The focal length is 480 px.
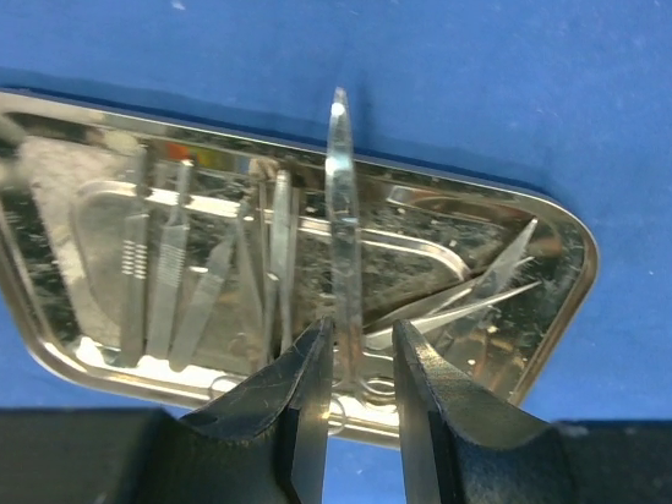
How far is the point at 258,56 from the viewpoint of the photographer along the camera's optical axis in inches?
6.10

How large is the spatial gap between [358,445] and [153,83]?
8.30 inches

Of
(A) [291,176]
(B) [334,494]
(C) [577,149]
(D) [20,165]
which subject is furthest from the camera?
(B) [334,494]

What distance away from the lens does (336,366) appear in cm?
23.2

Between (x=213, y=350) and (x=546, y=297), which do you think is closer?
(x=546, y=297)

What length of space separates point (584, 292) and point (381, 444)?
0.14 m

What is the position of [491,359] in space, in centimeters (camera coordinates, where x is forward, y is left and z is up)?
(21.1, -7.0, -4.8)

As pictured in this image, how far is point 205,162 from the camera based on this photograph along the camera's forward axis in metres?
0.18

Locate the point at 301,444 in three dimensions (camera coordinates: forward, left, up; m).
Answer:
(0.083, 0.006, -0.034)

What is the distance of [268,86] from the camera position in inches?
6.29

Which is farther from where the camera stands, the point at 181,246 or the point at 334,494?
the point at 334,494

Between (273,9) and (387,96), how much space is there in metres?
0.04

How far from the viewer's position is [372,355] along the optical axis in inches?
8.91

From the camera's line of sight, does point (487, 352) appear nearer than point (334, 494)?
Yes

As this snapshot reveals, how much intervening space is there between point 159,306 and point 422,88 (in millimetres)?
160

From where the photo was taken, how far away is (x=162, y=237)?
0.21 m

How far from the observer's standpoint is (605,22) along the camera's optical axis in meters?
0.13

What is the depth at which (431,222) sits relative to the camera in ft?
0.59

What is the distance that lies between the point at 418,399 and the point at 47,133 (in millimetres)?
175

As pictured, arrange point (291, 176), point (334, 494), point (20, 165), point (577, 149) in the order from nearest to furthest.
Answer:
point (577, 149)
point (291, 176)
point (20, 165)
point (334, 494)

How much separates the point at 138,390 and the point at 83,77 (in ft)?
0.56

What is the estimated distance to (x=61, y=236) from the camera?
0.22 meters

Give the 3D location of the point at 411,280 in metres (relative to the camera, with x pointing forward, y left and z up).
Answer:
(0.199, -0.032, -0.012)
